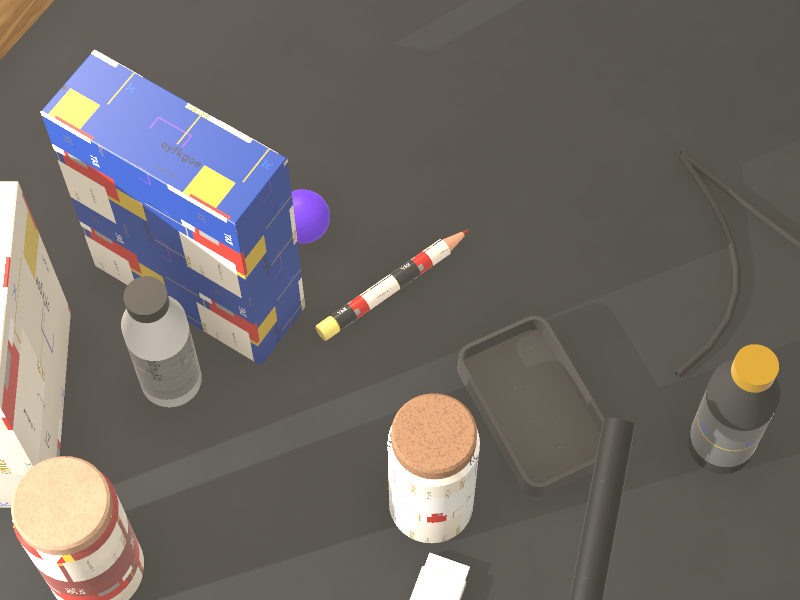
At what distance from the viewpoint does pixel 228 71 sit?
4.657 feet

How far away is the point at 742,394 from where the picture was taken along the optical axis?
1.155m

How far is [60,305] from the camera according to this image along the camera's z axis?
1.280 meters

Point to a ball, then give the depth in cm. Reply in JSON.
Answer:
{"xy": [310, 215], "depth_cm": 131.4}

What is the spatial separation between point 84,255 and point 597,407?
421 mm

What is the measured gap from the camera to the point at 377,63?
4.667 feet

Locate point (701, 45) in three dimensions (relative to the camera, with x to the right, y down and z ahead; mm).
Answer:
(254, -214, 1430)

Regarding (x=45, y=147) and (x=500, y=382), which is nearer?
(x=500, y=382)

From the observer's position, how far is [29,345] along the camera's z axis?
3.833 ft

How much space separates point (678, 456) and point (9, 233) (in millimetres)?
514

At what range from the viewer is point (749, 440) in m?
1.203

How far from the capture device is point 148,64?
1423 mm

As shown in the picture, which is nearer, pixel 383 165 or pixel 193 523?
pixel 193 523

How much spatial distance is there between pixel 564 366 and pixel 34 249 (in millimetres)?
403

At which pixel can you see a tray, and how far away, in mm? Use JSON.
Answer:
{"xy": [533, 404], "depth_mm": 1283}

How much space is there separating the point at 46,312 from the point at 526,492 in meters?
0.375

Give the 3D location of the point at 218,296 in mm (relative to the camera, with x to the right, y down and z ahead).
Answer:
(-131, -3, 1228)

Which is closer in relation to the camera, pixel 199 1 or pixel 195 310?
pixel 195 310

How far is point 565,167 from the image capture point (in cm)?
137.8
